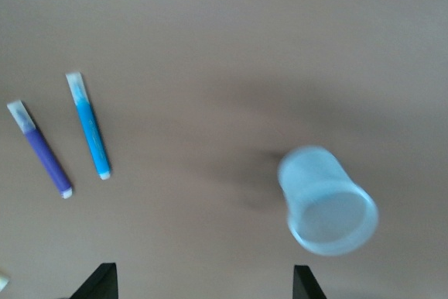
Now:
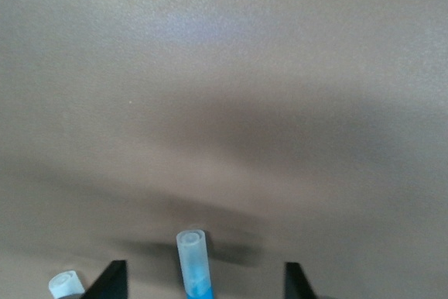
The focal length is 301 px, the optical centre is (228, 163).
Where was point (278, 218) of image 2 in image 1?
[112, 65]
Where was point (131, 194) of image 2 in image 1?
[40, 55]
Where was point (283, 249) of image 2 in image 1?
[118, 82]
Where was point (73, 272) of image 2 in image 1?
[18, 101]
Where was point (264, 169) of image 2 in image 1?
[99, 38]
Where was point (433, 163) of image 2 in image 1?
[174, 32]
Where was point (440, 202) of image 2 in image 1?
[184, 53]
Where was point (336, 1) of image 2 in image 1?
out of view
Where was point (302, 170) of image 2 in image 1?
[116, 38]
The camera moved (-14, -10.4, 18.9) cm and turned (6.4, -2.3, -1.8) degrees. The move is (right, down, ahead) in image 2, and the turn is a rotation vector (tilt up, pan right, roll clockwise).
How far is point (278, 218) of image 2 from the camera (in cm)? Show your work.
Match in image 1: (112, 65)
Lens distortion: small
Corrected for the turn = (112, 65) rotated by (-6.4, 2.3, 1.8) degrees = (131, 99)
Parallax in x = 131 - 278 = -147 px
Pixels from centre = 131 - 228 = -97 px
Depth = (focal length × move right - pixels from centre × move ahead) / parallax = (301 × (-14) - (-97) × 18.9) / (-147) = (-4214 - (-1833.3)) / (-147) = -2380.7 / (-147) = 16.2 cm
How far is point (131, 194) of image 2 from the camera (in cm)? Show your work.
Match in image 1: (40, 55)
Lens distortion: small
Corrected for the turn = (40, 55) rotated by (-6.4, 2.3, 1.8) degrees = (65, 88)
Parallax in y = 88 - 194 = -106 px
Pixels from centre = 88 - 163 = -75 px
Depth = (focal length × move down - pixels from centre × move ahead) / parallax = (301 × (-10.4) - (-75) × 18.9) / (-106) = (-3130.4 - (-1417.5)) / (-106) = -1712.9 / (-106) = 16.2 cm
